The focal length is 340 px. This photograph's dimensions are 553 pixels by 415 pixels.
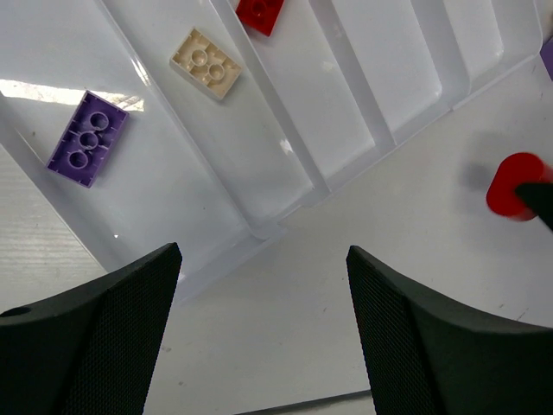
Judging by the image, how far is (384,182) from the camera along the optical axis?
36.4 centimetres

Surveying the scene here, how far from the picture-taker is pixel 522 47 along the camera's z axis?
0.360m

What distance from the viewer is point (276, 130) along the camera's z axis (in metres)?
0.310

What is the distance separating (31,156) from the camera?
24.9 centimetres

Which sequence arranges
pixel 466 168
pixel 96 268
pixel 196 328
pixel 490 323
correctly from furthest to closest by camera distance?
pixel 466 168 → pixel 196 328 → pixel 96 268 → pixel 490 323

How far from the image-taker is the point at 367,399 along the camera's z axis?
1.329 ft

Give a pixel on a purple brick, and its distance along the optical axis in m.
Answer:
[87, 138], 0.248 m

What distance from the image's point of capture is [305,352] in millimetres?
368

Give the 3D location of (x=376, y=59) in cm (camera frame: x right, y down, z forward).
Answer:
(9.9, -14.7, 33.0)

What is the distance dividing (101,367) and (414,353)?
0.077 m

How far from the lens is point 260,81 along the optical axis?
0.953ft

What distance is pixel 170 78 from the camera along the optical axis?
0.898 feet

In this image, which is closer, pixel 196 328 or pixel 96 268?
pixel 96 268

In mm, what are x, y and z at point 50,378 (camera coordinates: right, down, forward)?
(-45, 34, 67)

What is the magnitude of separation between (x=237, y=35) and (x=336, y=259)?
23.5 cm

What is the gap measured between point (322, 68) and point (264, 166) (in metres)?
0.106

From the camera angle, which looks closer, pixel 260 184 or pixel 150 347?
pixel 150 347

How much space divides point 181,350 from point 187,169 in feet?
0.566
